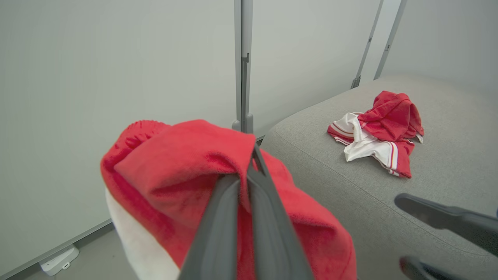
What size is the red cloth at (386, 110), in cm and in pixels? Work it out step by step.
True size ≈ 12.3 cm
Opposite edges: (382, 91), (394, 141)
Apparent size = √((394 − 382)² + (141 − 91)²) = 51 px
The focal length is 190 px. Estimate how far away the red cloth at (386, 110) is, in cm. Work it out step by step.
Distance = focal length × true size / apparent size = 190 × 12.3 / 51 = 45.8 cm
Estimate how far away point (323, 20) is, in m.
0.87
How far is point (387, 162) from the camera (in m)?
0.39
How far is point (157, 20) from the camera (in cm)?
45.9
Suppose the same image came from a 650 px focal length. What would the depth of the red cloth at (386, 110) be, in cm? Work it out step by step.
Distance = focal length × true size / apparent size = 650 × 12.3 / 51 = 156.8 cm
